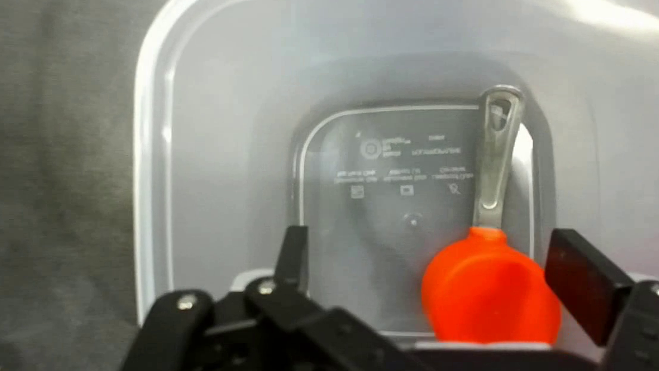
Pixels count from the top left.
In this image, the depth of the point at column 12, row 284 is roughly 24.7 cm.
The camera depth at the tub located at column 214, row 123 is 22.4 cm.
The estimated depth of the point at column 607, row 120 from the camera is 20.0 cm.
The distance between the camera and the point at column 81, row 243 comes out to 24.1 cm.
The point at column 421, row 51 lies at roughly 21.1 cm from the camera.
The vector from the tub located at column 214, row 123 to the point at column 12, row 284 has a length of 14.5 cm.
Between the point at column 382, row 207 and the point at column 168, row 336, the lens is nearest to the point at column 168, row 336.
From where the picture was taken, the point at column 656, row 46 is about 19.3 cm away.
